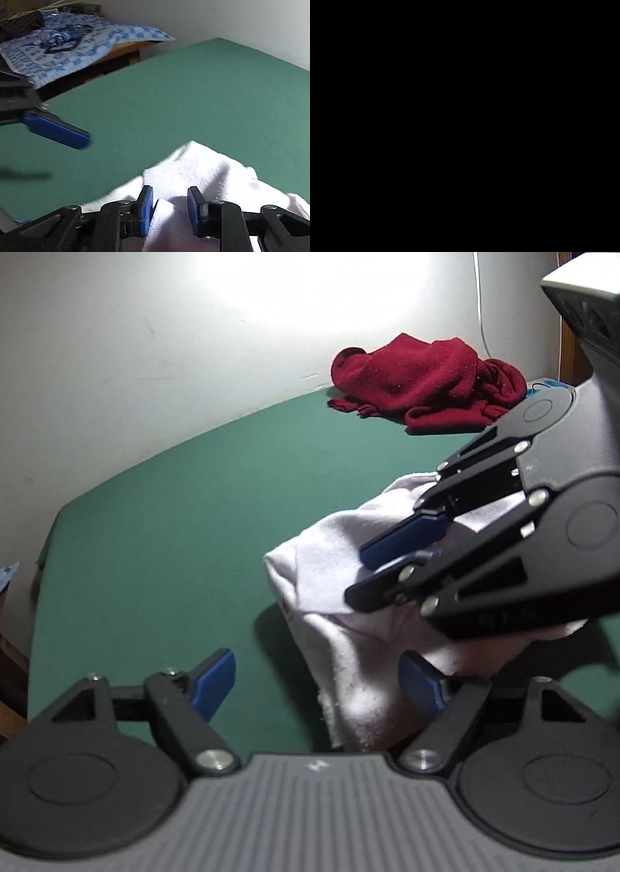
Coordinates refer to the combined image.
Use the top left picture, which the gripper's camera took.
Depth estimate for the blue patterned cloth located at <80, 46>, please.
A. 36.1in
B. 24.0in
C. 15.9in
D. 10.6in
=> B
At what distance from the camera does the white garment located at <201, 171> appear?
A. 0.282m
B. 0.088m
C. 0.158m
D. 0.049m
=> C
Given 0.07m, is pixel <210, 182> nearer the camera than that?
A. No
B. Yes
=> A
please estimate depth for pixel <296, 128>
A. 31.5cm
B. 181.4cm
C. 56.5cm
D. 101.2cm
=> A
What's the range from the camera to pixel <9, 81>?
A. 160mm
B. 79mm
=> A
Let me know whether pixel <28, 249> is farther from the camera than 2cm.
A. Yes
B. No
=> A
